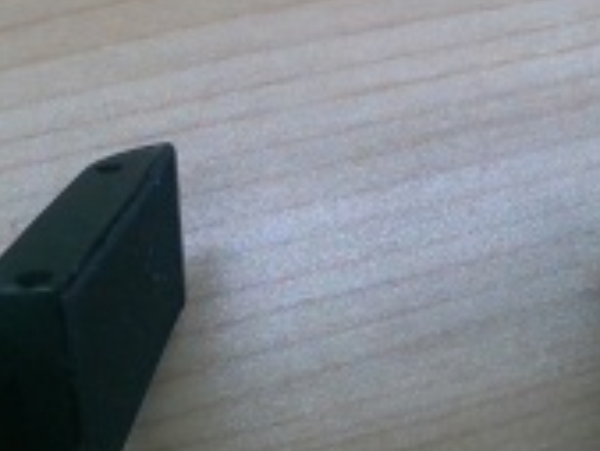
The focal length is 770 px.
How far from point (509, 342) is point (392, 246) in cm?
2.1

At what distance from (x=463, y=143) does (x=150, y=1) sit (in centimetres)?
5.9

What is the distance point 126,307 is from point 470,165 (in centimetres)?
6.1

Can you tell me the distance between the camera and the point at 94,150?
4.71 inches

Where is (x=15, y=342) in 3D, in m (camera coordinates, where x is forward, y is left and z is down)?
(0.065, 0.023, 0.009)

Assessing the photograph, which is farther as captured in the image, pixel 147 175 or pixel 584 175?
pixel 584 175

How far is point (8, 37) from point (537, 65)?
0.088 m

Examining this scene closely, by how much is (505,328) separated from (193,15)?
0.236 ft

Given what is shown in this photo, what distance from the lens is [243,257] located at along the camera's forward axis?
112 mm

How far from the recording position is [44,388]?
0.217 feet

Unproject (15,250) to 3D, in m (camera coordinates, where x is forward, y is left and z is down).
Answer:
(0.070, 0.025, 0.002)

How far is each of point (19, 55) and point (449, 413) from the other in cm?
8.8

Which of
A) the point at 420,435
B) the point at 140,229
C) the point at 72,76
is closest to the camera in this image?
the point at 140,229

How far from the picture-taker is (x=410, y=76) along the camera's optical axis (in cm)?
12.3

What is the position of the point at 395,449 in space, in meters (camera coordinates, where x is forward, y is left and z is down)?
(0.101, -0.012, 0.028)

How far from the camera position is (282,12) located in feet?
0.424

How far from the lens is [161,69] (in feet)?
0.411

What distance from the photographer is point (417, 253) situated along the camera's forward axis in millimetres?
111

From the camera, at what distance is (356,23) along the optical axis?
0.419 feet

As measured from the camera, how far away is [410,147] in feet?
0.386

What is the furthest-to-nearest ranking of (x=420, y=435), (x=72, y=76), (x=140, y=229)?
1. (x=72, y=76)
2. (x=420, y=435)
3. (x=140, y=229)

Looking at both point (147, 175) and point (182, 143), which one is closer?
point (147, 175)
